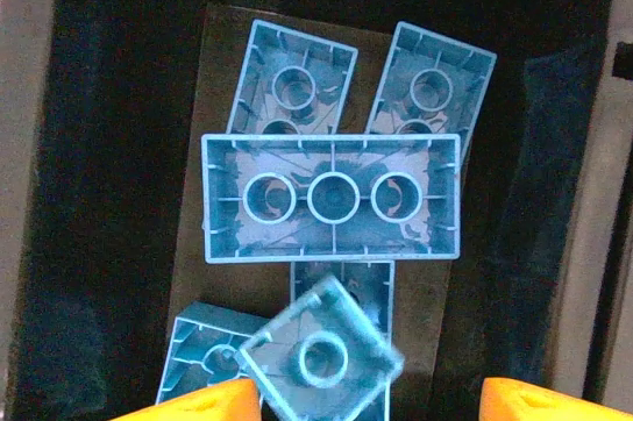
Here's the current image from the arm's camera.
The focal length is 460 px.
Q1. Under 10 centimeters from my fingertips to the small square lego at (322, 358)?
1. Yes
2. No
A1. 1. Yes

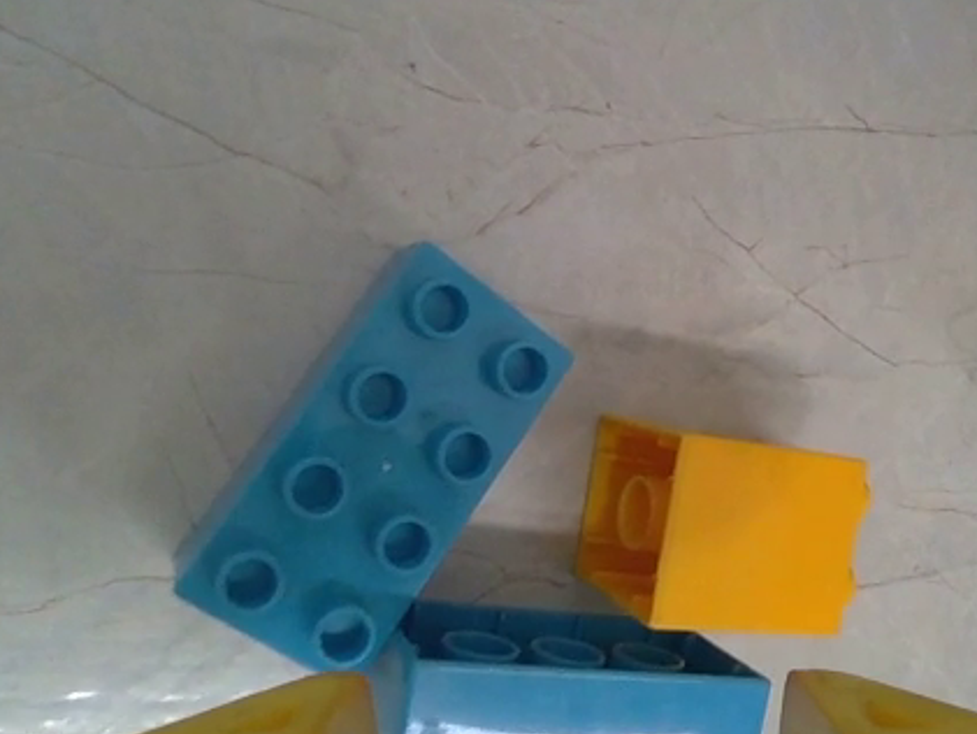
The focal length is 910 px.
Q2. Under 9 centimeters from my fingertips to the blue lego?
1. Yes
2. No
A2. 1. Yes

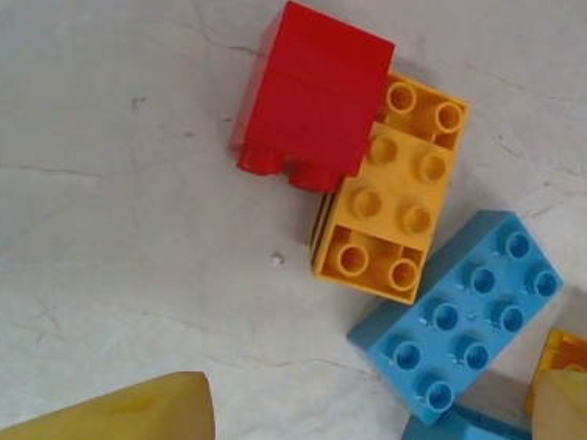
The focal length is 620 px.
Q3. Under 5 centimeters from my fingertips to the light blue studded brick at (462, 312)?
1. Yes
2. No
A3. 2. No

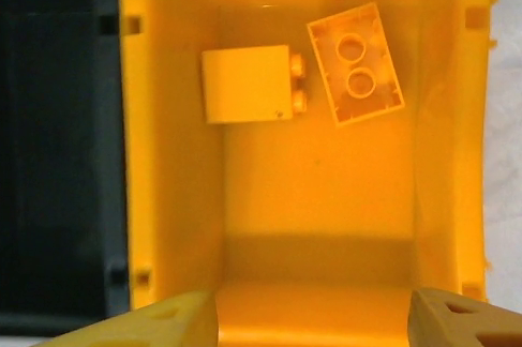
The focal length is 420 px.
Q4. Under 4 centimeters from my fingertips to the yellow container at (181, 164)?
1. Yes
2. No
A4. 2. No

